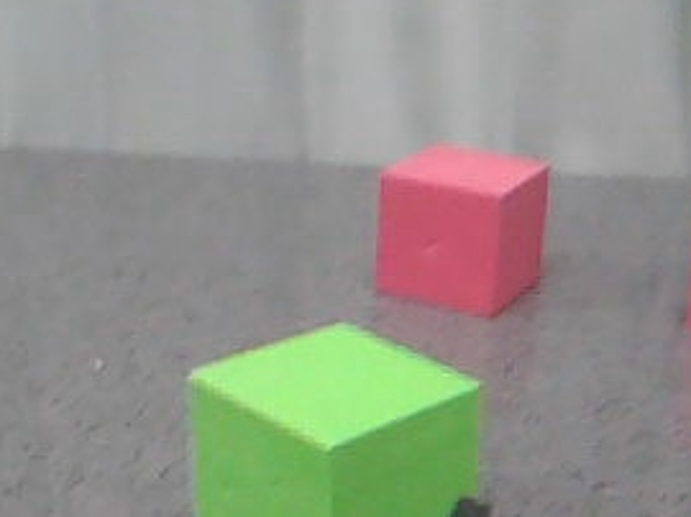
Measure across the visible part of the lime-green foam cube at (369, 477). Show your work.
Actual size: about 8.1 cm
Opposite edges: (195, 477), (477, 477)
Apparent size = 477 - 195 = 282 px
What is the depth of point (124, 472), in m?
0.422
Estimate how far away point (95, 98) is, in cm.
76.6
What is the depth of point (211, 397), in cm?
34.7
